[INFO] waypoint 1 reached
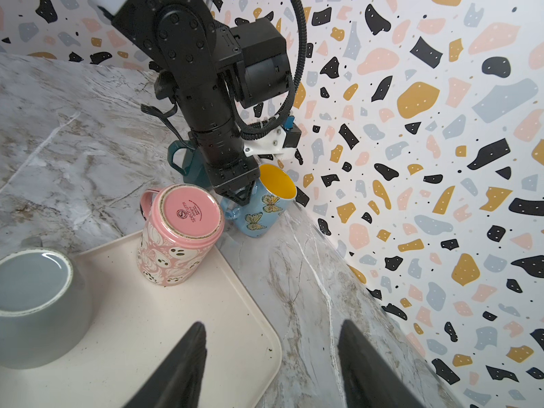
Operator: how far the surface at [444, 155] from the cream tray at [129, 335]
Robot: 0.560 m
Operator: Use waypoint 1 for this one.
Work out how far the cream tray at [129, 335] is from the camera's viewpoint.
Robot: Roughly 0.274 m.
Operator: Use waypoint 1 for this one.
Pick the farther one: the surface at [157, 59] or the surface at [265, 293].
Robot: I think the surface at [265, 293].
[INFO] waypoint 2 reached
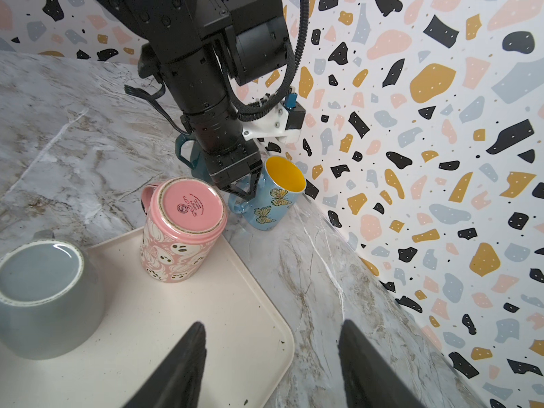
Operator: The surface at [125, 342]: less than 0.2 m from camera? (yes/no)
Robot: no
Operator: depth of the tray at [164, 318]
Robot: 0.289 m.
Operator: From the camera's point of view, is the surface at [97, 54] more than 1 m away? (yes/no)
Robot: no
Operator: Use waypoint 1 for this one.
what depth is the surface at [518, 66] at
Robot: That's 0.344 m.
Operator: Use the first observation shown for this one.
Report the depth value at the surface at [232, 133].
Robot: Somewhere near 0.278 m.
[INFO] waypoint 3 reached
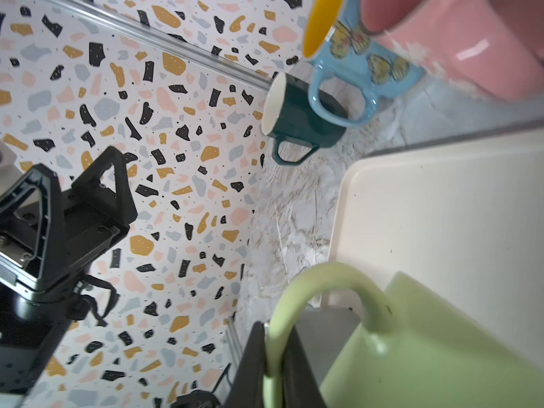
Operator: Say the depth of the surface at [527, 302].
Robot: Around 0.140 m.
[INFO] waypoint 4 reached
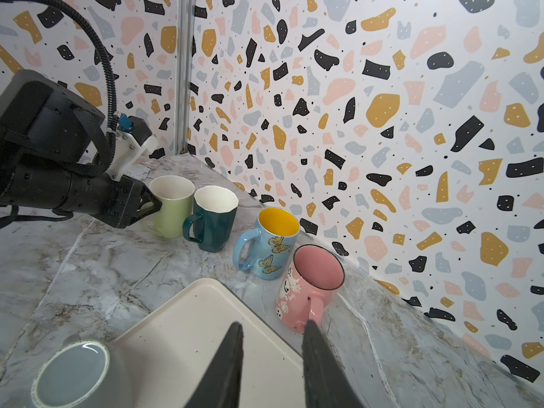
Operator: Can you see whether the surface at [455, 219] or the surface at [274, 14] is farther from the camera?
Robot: The more distant is the surface at [274, 14].
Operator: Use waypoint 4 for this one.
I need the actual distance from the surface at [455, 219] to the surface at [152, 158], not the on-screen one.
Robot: Around 0.851 m, point to point.
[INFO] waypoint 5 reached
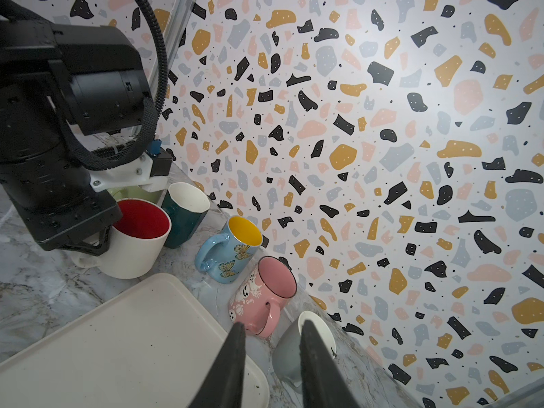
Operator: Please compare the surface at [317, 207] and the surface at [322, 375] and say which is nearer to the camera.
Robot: The surface at [322, 375] is the nearer one.
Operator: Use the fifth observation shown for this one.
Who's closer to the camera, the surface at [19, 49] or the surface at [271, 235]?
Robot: The surface at [19, 49] is the nearer one.
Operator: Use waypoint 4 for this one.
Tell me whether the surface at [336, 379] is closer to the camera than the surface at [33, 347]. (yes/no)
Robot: yes
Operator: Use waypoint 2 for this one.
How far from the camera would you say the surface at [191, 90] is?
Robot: Depth: 0.218 m.
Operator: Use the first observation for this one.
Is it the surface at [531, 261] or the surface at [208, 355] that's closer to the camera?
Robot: The surface at [208, 355], I think.
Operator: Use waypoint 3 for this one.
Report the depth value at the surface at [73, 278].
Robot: Close to 0.230 m.
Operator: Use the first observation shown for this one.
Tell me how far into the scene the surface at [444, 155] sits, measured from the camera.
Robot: About 0.423 m.
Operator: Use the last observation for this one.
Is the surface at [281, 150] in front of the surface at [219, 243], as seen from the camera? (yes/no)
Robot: no
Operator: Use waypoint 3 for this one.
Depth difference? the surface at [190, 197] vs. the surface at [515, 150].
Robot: The surface at [190, 197] is 0.553 m farther back.
